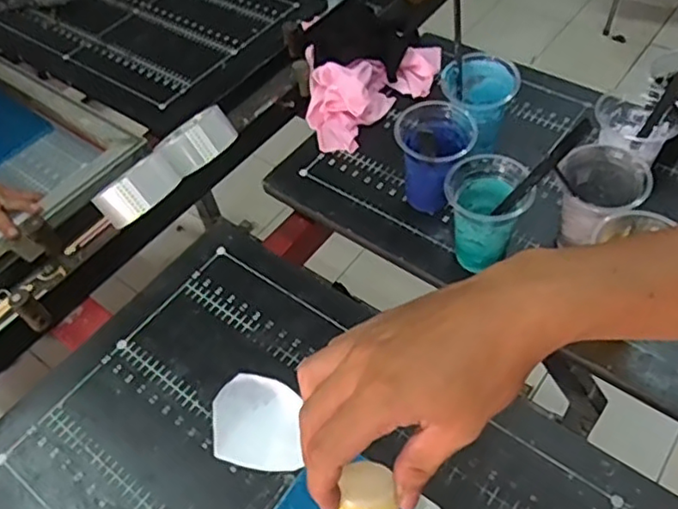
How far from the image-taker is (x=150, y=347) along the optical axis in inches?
27.08

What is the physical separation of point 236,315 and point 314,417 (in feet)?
1.280

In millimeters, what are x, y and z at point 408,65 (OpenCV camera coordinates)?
(103, -278, 921)

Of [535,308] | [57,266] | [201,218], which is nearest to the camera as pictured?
[535,308]

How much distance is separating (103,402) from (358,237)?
0.341 m

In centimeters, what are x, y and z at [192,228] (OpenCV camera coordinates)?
(-43.3, -7.7, 184.4)

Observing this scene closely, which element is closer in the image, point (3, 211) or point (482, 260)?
point (482, 260)

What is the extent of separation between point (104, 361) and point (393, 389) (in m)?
0.481

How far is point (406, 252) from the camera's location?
0.742 meters

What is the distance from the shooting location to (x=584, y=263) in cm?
31.4

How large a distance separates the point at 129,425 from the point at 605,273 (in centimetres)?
50.5

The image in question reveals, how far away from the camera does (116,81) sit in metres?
0.993

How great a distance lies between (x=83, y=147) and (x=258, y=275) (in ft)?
1.182

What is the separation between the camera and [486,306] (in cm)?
30.6

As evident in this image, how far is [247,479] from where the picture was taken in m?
0.594

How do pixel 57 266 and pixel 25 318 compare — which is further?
pixel 57 266

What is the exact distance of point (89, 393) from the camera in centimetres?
66.4

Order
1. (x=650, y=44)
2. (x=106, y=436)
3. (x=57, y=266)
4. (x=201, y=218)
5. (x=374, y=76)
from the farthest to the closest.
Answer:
(x=650, y=44) → (x=201, y=218) → (x=374, y=76) → (x=57, y=266) → (x=106, y=436)

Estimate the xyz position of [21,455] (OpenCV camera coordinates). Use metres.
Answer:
(-0.319, 0.201, 0.628)

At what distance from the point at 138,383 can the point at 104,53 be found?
0.629 meters

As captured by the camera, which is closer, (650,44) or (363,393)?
(363,393)

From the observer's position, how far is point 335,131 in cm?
85.7

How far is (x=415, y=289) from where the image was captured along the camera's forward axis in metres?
0.707
